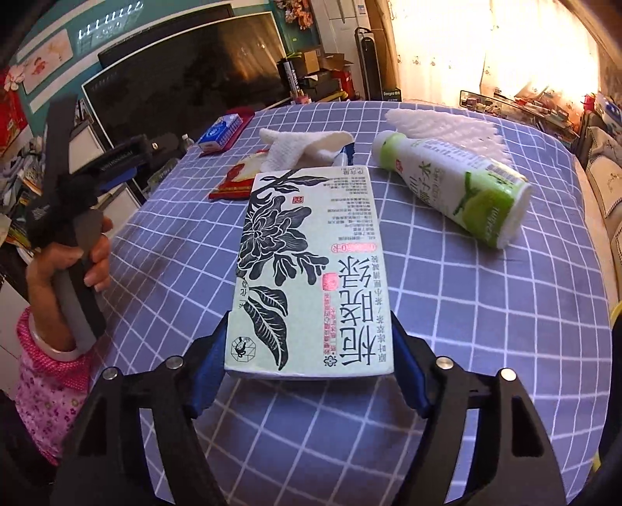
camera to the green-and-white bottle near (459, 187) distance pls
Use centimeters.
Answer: The green-and-white bottle near (459, 187) has a depth from the camera of 13.1 cm.
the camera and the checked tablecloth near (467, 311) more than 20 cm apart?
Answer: No.
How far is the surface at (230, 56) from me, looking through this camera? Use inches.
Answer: The surface at (230, 56) lies at roughly 46.1 in from the camera.
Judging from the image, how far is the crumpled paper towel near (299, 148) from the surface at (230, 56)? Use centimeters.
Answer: Taking depth into account, the crumpled paper towel near (299, 148) and the surface at (230, 56) are 169.3 cm apart.
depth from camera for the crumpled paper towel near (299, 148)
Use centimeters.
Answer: The crumpled paper towel near (299, 148) is at a depth of 20.6 cm.
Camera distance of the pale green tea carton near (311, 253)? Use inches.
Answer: The distance between the lens and the pale green tea carton near (311, 253) is 4.3 in.
